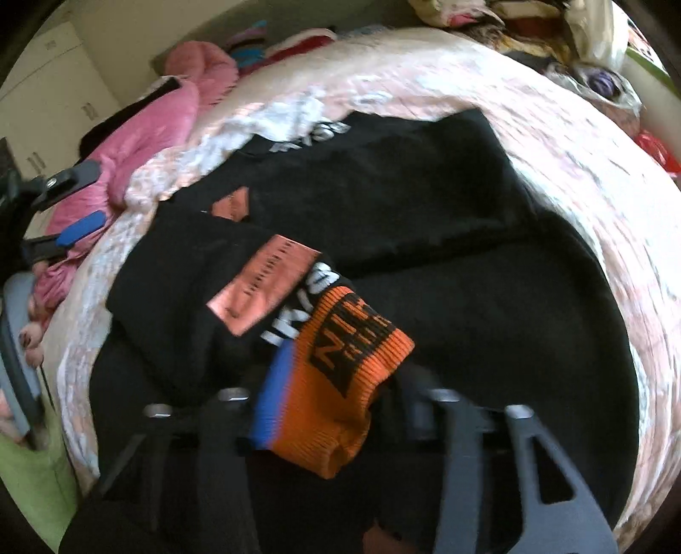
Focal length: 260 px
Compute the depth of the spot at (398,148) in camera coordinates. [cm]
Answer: 20.4 cm or so.
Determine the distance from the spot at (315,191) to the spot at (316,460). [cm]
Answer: Around 18.3 cm.
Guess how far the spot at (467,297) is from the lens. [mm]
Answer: About 126 mm from the camera.
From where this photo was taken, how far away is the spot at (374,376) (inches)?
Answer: That's 3.6 in.
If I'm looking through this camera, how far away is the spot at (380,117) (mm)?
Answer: 250 mm, roughly.
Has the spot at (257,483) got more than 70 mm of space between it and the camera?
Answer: Yes
